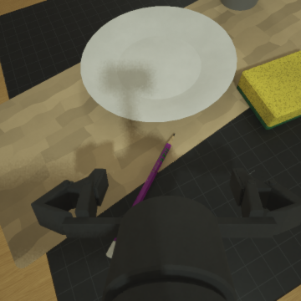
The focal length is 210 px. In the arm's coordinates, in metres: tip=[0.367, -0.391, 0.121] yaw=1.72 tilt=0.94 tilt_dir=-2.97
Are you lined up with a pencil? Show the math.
Pencil: at (147, 184)
Going straight down, the gripper lands at: (170, 194)
Error right in the image: about -0.025 m
Error up in the image: about 0.009 m
Image right, in the arm's axes = (cos(yaw), sin(yaw)) = (cos(1.72), sin(1.72)) = (-0.149, 0.989)
Image up, in the arm's axes = (-sin(yaw), cos(yaw)) = (-0.989, -0.149)
Move = error right * image right + error up * image up = -0.025 * (-0.149, 0.989) + 0.009 * (-0.989, -0.149) = (-0.005, -0.026) m
Target = tip + move = (0.367, -0.391) + (-0.005, -0.026) = (0.362, -0.417) m
Length of the move = sqrt((-0.005)^2 + (-0.026)^2) = 0.026 m
Lined up (within 0.02 m)? 0.026 >= 0.02, so no
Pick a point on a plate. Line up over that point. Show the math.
Plate: at (158, 64)
Going straight down, the gripper lands at: (170, 194)
Error right in the image: about -0.016 m
Error up in the image: about 0.185 m
Image right, in the arm's axes = (cos(yaw), sin(yaw)) = (cos(1.72), sin(1.72)) = (-0.149, 0.989)
Image up, in the arm's axes = (-sin(yaw), cos(yaw)) = (-0.989, -0.149)
Move = error right * image right + error up * image up = -0.016 * (-0.149, 0.989) + 0.185 * (-0.989, -0.149) = (-0.181, -0.043) m
Target = tip + move = (0.367, -0.391) + (-0.181, -0.043) = (0.186, -0.434) m
Length of the move = sqrt((-0.181)^2 + (-0.043)^2) = 0.186 m
Lined up to begin with (within 0.02 m)? 0.186 >= 0.02, so no
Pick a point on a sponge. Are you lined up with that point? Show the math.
Sponge: at (294, 85)
Going straight down, the gripper lands at: (170, 194)
Error right in the image: about 0.145 m
Error up in the image: about 0.117 m
Image right, in the arm's axes = (cos(yaw), sin(yaw)) = (cos(1.72), sin(1.72)) = (-0.149, 0.989)
Image up, in the arm's axes = (-sin(yaw), cos(yaw)) = (-0.989, -0.149)
Move = error right * image right + error up * image up = 0.145 * (-0.149, 0.989) + 0.117 * (-0.989, -0.149) = (-0.137, 0.126) m
Target = tip + move = (0.367, -0.391) + (-0.137, 0.126) = (0.230, -0.265) m
Length of the move = sqrt((-0.137)^2 + 0.126^2) = 0.186 m
Lined up (within 0.02 m)? 0.186 >= 0.02, so no
